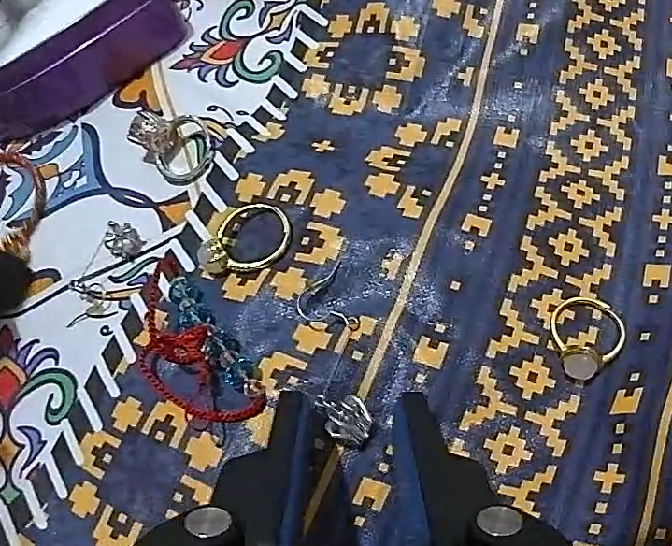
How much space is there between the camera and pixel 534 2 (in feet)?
0.541

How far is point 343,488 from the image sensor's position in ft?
0.392

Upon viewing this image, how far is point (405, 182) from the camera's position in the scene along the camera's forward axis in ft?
0.517

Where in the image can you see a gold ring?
(253,238)

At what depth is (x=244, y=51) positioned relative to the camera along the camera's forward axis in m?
0.202

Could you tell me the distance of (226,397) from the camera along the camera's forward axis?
13.4cm

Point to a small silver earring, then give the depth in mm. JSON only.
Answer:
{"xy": [349, 421], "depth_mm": 127}

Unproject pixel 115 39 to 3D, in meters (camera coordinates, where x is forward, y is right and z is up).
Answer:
(0.192, -0.082, 0.087)

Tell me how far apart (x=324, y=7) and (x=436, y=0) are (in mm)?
41

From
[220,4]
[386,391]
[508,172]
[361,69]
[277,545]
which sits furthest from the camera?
[220,4]

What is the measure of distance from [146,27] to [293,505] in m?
0.183

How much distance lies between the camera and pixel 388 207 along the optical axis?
15.3 cm

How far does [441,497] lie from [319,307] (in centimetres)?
6.7

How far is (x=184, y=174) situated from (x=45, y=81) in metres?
0.075

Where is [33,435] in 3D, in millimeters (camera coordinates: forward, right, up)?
(138, -83, -44)

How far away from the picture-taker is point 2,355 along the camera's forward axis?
15.3 centimetres

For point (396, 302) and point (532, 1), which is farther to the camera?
point (532, 1)

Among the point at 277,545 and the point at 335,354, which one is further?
the point at 335,354

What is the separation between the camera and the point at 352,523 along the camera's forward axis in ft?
0.378
